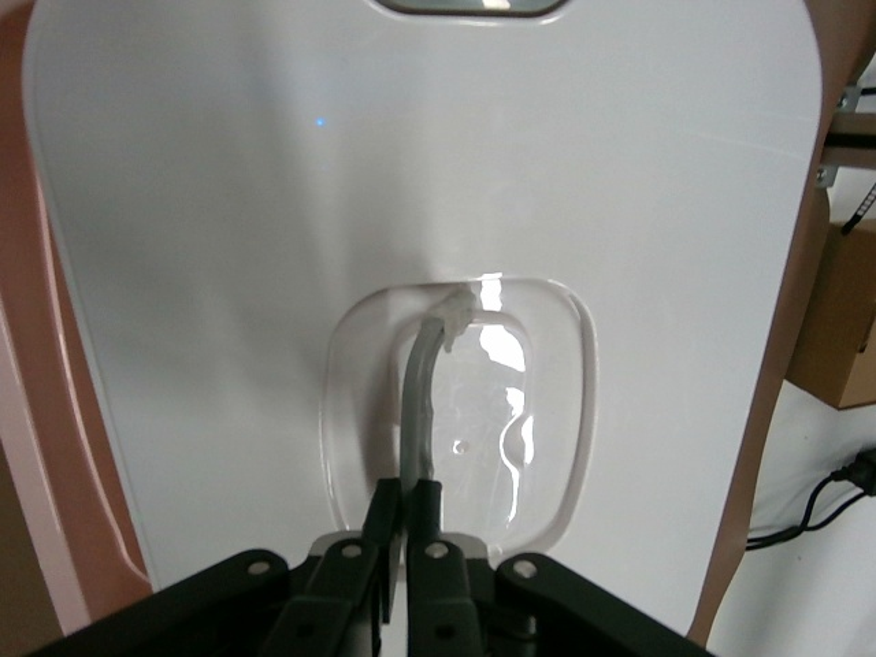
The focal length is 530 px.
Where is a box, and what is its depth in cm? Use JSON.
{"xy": [835, 355], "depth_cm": 47.9}
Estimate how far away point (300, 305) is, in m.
0.19
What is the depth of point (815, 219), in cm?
45.1
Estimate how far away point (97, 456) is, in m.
0.22
